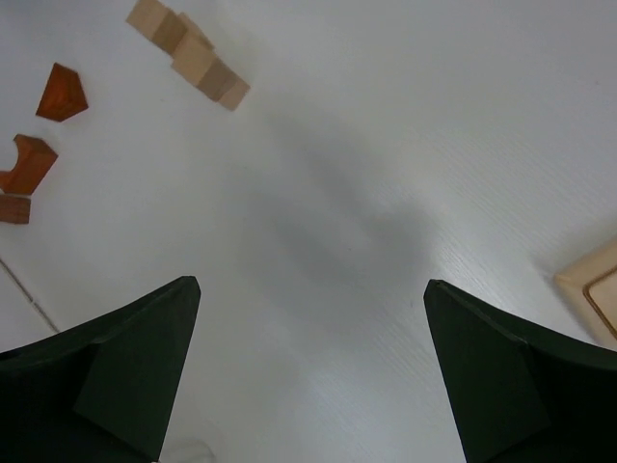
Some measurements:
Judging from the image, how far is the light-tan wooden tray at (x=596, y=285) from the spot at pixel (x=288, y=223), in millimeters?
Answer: roughly 249 mm
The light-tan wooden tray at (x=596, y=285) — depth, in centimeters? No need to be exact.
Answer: The light-tan wooden tray at (x=596, y=285) sits about 26 cm away.
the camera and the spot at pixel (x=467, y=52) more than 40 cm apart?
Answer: No
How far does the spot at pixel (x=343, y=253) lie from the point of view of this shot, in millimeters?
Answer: It's roughly 357 mm from the lens.
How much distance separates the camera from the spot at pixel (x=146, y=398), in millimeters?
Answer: I'd estimate 105 mm.
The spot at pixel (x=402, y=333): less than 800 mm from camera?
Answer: Yes
